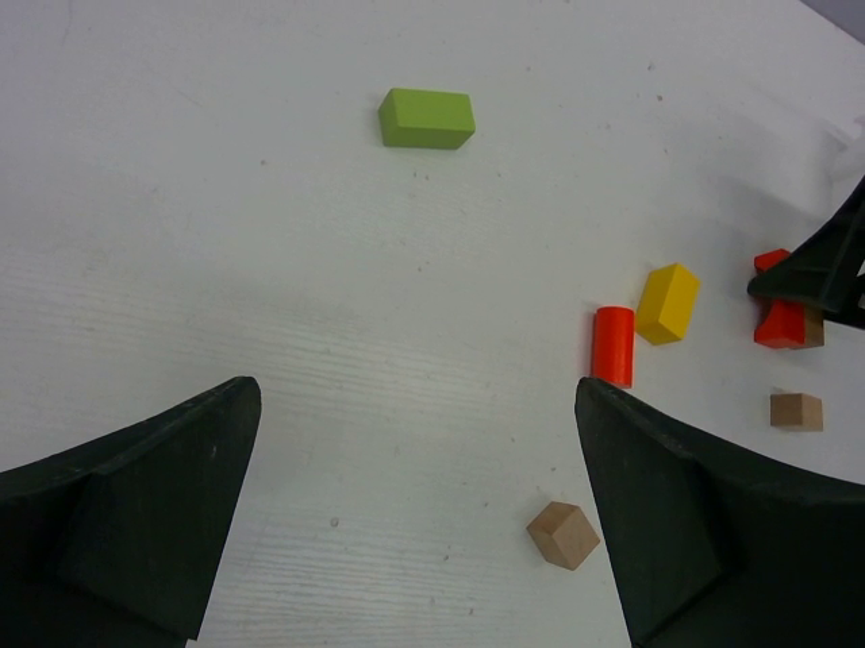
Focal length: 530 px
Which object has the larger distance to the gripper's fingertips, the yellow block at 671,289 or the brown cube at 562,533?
the yellow block
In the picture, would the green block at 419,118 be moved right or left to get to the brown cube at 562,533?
right
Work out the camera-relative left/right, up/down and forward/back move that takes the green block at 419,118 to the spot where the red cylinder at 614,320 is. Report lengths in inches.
right 4.7 inches, down 4.4 inches, forward 1.6 inches
